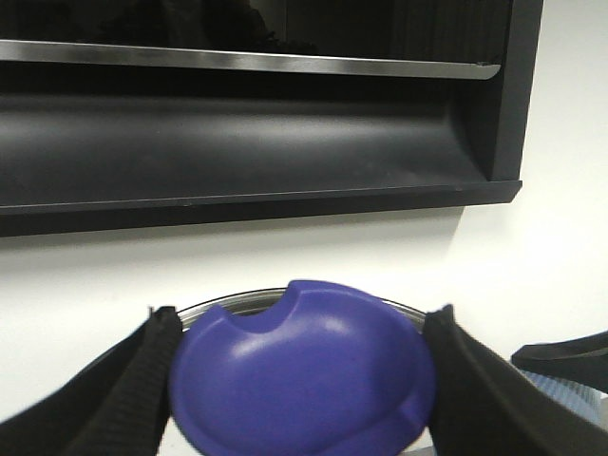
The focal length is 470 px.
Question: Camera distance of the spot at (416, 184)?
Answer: Approximately 44 cm

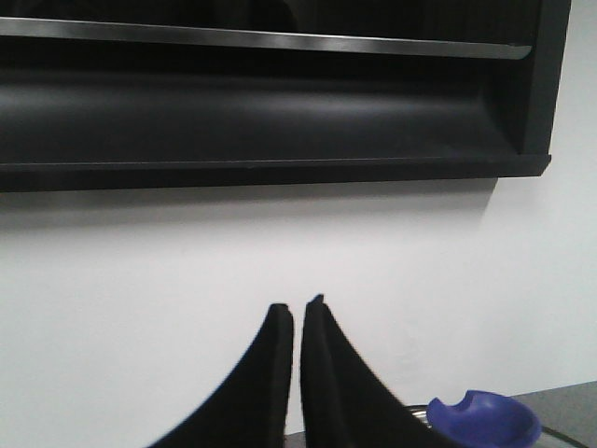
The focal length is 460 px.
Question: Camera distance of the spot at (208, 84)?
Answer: Approximately 43 cm

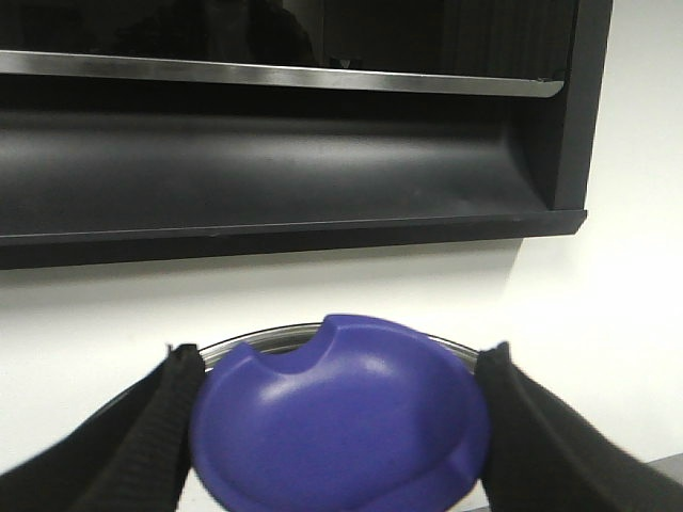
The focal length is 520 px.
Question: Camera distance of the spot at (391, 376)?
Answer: Approximately 11 cm

